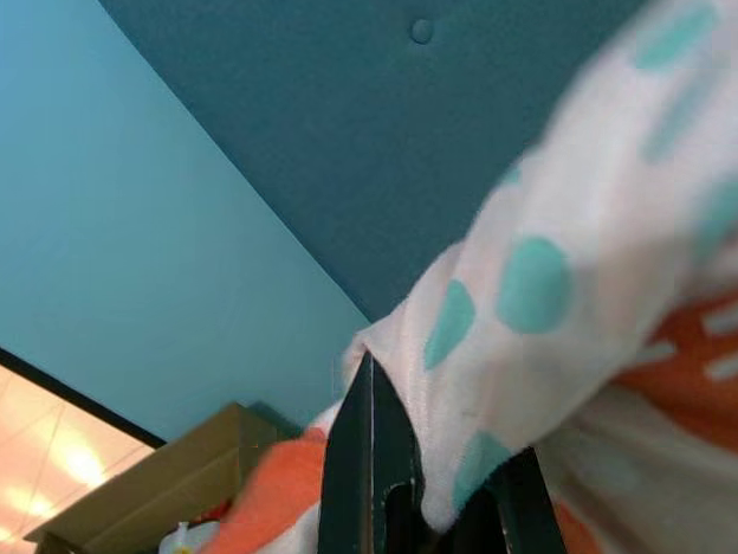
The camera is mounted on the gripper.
Any idea how far the point at <303, 527> is from the point at <582, 530>?
A: 27 mm
B: 58 mm
B

Give me the depth of the point at <582, 530>.
A: 99 mm
B: 216 mm
A

How far away from the viewer does the point at <476, 423> sit?
A: 112 mm
B: 182 mm
C: 68 mm
D: 42 mm
C

What distance separates the point at <303, 527> from the camera?
A: 87 mm
B: 44 mm
A

Where along the depth axis is the point at <698, 522>, counting from the camera?
A: 46 mm
B: 22 mm
C: 97 mm
C

How far apart are the point at <512, 532> and the point at <698, 522> in real space, point to point?
A: 60 mm
B: 31 mm
C: 229 mm
D: 118 mm
A

Does the point at <218, 100> appear deeper in the image than the point at <412, 517>?
A: Yes
B: No
A

